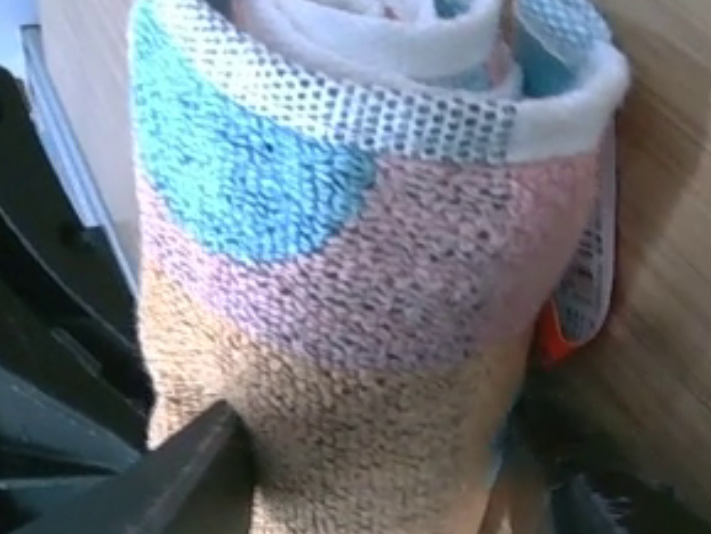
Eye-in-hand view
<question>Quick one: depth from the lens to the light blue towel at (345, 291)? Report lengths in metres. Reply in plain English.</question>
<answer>The light blue towel at (345, 291) appears at a camera distance of 0.112 m.</answer>
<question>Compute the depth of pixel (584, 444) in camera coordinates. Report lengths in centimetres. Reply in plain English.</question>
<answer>Pixel (584, 444) appears at a camera distance of 12.5 cm.</answer>
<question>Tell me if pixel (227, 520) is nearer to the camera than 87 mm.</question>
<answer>no</answer>
